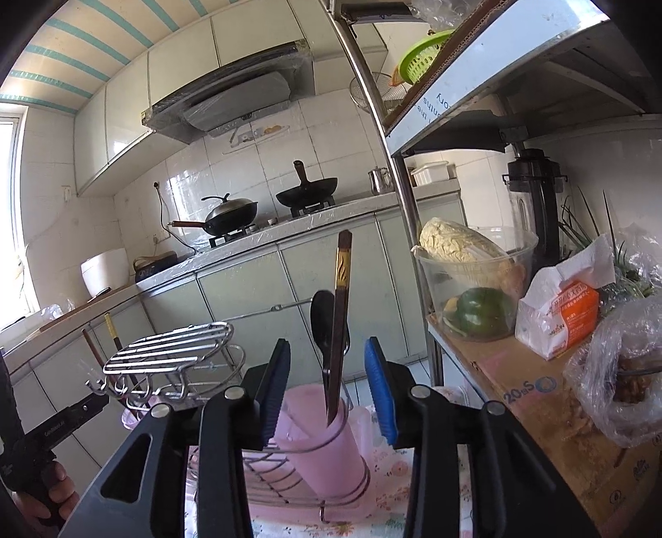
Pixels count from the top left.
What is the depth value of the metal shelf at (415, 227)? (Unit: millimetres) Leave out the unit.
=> 489
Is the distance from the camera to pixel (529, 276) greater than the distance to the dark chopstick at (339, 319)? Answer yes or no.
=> Yes.
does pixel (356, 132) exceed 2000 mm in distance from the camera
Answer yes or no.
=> No.
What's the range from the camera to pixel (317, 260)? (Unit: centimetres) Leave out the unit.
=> 97.6
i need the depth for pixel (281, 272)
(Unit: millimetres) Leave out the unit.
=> 987
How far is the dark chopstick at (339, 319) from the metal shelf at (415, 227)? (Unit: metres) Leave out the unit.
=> 0.406
